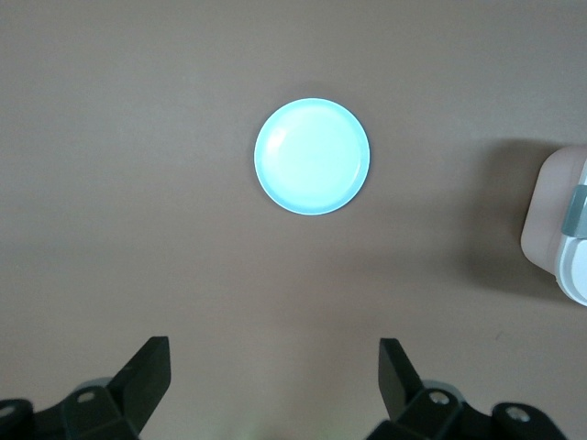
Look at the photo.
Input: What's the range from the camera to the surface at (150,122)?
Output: Around 59.1 centimeters.
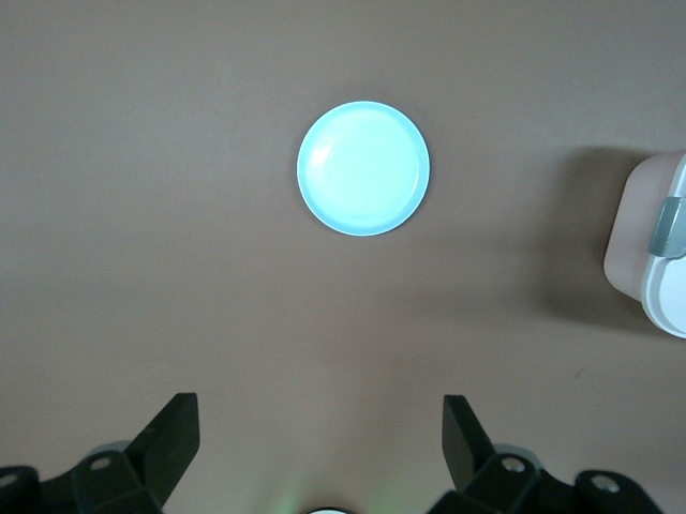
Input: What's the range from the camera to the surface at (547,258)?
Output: Around 60.8 centimeters.
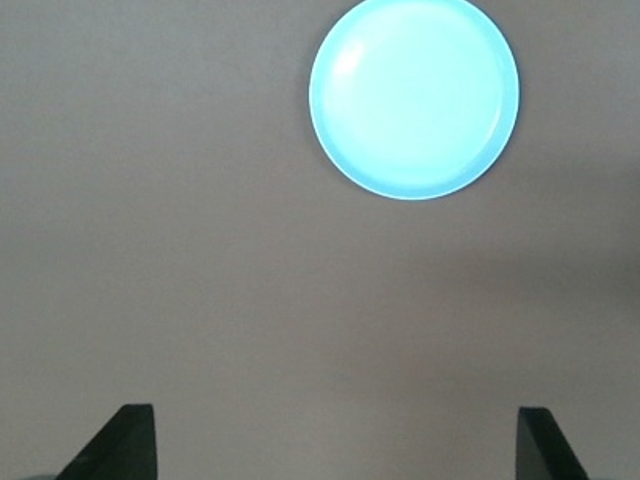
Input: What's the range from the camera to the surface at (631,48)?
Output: Around 51.3 centimeters.
